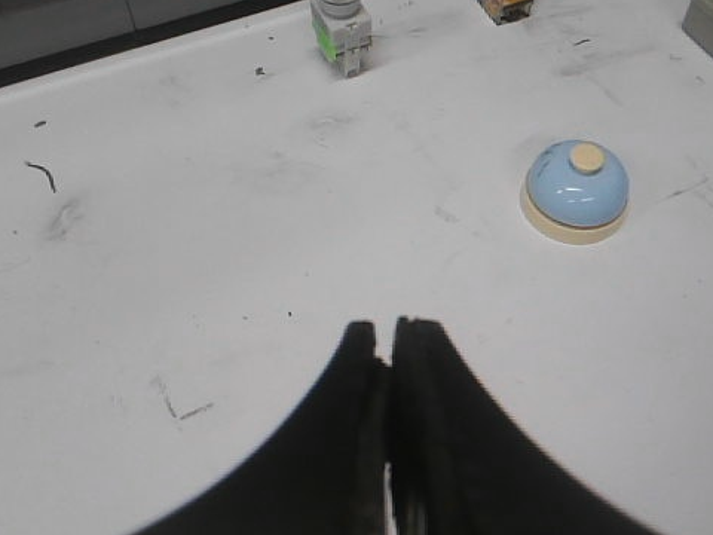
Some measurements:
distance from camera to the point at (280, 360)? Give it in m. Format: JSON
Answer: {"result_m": 0.389}
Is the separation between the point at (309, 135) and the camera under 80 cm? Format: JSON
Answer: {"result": true}
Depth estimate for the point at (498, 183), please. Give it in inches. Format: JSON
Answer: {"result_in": 17.6}
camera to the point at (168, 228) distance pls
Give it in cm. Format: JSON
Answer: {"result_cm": 43.5}
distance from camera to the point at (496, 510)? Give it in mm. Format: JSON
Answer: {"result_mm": 68}
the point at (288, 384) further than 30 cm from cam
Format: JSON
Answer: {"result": true}
